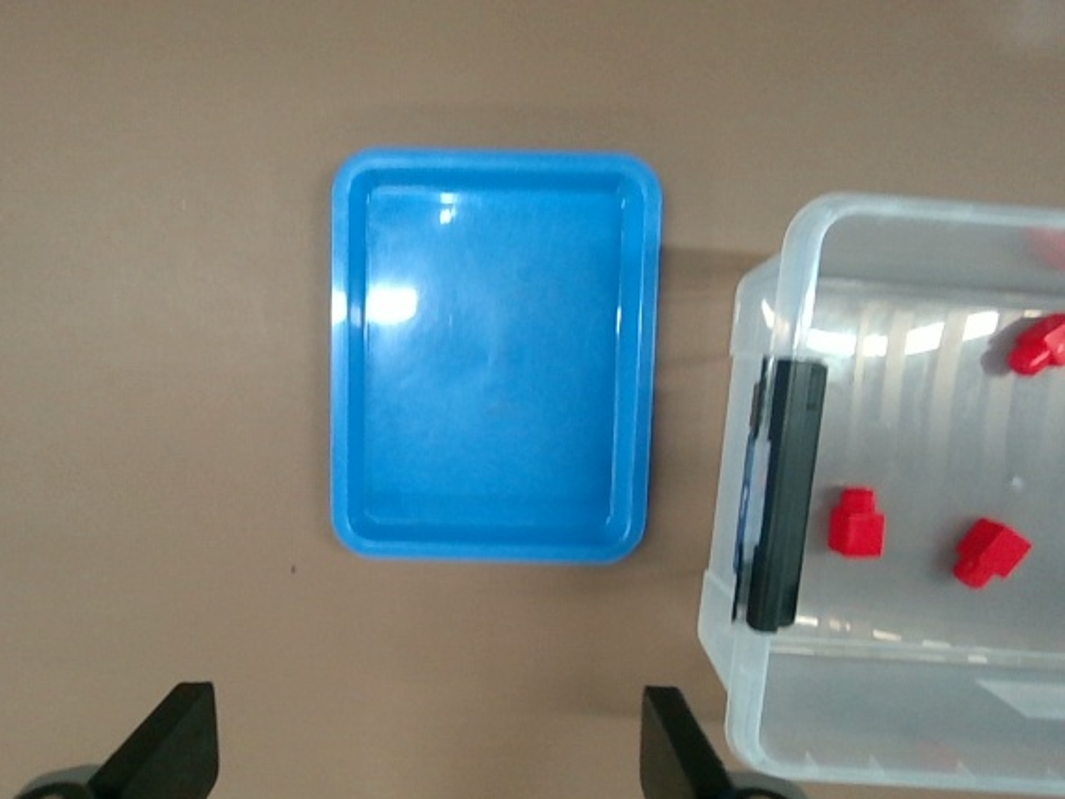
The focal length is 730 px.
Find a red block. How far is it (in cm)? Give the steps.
Pixel: (993, 549)
Edges: (963, 583), (1010, 527)
Size in pixels = √((1010 - 963)² + (583 - 527)²) = 73 px
Real size ≈ 5.9 cm
Depth = focal length × real size / size in pixels = 730 × 5.9 / 73 = 59.0 cm
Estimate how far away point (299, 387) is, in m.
0.620
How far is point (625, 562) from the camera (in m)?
0.639
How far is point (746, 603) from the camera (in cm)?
48.0
